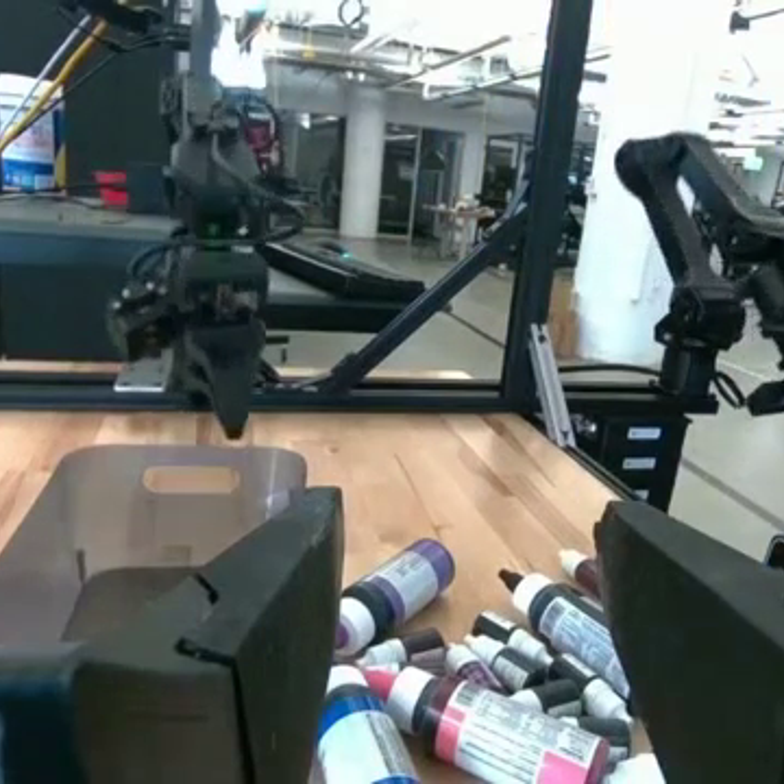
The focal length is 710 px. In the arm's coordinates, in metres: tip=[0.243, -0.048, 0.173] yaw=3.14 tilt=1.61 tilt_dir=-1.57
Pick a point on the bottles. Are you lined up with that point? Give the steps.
Bottles: at (471, 656)
Where the gripper would land if it went straight down: below the picture
Error right in the picture ≈ 0.038 m
Error up in the picture ≈ 0.197 m
Picture right, in the arm's axes = (cos(yaw), sin(yaw)) = (cos(3.14), sin(3.14)) = (-1.000, 0.002)
Picture up, in the arm's axes = (-sin(yaw), cos(yaw)) = (-0.002, -1.000)
Move = error right × picture right + error up × picture up = 0.038 × (-1.000, 0.002) + 0.197 × (-0.002, -1.000) = (-0.038, -0.197) m
New position = tip + move = (0.243, -0.048) + (-0.038, -0.197) = (0.205, -0.245) m
Length of the move = √((-0.038)² + (-0.197)²) = 0.201 m
Lined up (within 0.02 m)? 0.201 ≥ 0.02, so no
